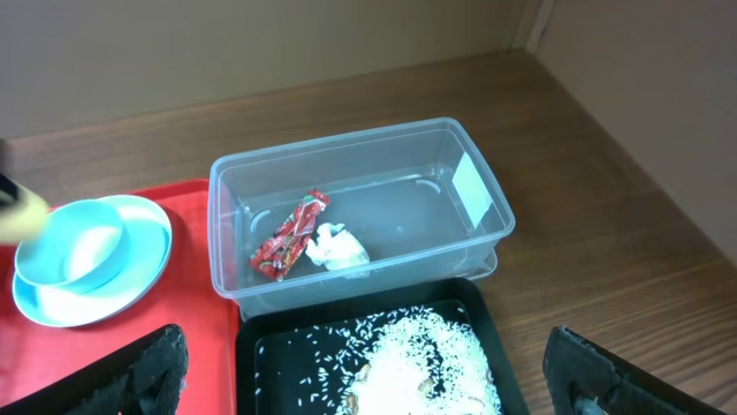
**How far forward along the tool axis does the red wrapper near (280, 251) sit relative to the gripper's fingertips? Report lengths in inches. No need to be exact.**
13

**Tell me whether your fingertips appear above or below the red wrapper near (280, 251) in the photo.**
below

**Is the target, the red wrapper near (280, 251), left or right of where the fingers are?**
left

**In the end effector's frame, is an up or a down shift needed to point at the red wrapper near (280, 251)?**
down

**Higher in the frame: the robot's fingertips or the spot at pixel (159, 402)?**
the robot's fingertips

